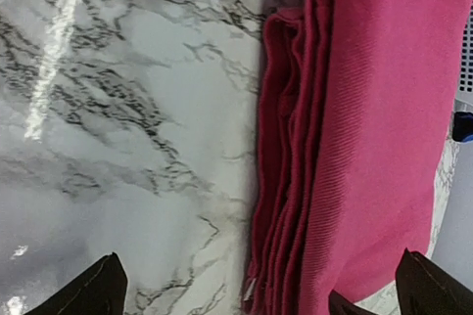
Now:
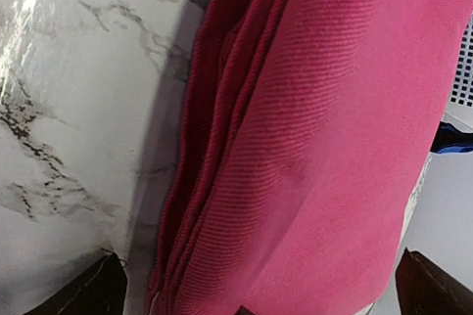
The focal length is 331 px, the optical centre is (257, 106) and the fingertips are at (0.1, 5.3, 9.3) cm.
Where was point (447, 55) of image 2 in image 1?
[450, 52]
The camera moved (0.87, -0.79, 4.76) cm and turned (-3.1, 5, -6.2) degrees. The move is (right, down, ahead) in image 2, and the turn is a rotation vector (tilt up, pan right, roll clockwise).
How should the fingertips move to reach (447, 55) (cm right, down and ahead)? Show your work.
Same point in image 1: (450, 52)
Lens distortion: too large to triangulate
Estimated depth ≈ 21.0 cm
Right of the camera ≈ 13.6 cm
Down from the camera ≈ -3.7 cm
From the fingertips = (right, down, depth) − fingertips = (13.6, -3.7, 21.0) − (0.1, 5.3, 9.3) = (13.5, -9.0, 11.7) cm
Between the fingers? no
